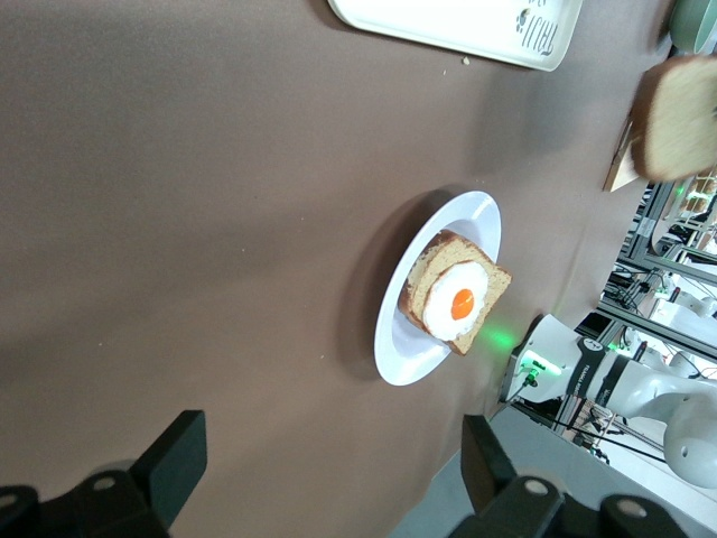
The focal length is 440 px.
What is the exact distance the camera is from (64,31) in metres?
0.172

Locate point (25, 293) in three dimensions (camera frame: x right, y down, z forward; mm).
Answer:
(-155, 9, 198)

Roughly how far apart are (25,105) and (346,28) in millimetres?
183

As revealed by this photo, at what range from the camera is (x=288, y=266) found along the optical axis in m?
0.318

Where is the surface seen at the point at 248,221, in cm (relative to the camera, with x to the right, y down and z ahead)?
(-7.2, -3.3, 27.5)

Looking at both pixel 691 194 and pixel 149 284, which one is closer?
pixel 149 284

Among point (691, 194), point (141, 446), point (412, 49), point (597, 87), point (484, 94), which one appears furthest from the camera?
point (691, 194)

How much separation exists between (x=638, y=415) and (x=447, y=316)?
0.624 metres

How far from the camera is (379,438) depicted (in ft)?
1.851

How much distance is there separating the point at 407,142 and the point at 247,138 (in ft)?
0.513

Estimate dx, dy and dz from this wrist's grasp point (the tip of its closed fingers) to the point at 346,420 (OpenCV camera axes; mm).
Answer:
(-7, 100, 314)

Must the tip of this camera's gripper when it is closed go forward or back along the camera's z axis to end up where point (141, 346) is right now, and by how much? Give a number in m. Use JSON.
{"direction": "forward", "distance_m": 0.089}

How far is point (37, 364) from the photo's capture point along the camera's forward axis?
21.4 centimetres

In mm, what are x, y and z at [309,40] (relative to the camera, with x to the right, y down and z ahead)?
(-31, -138, 257)

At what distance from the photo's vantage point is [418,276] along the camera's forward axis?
1.437ft

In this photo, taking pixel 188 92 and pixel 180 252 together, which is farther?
pixel 180 252

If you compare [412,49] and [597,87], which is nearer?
[412,49]

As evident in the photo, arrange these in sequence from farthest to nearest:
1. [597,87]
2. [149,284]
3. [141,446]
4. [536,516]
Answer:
1. [597,87]
2. [141,446]
3. [149,284]
4. [536,516]

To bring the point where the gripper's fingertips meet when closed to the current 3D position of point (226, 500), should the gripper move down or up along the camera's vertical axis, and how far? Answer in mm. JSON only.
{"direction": "down", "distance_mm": 134}

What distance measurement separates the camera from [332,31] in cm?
26.6

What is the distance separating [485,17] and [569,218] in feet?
1.786

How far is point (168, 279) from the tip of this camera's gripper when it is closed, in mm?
145

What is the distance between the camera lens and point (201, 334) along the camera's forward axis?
28.3cm

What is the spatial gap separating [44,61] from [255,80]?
10.0 centimetres

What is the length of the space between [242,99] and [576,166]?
652mm

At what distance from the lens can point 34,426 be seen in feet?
0.740

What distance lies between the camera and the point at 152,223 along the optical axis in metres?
0.230
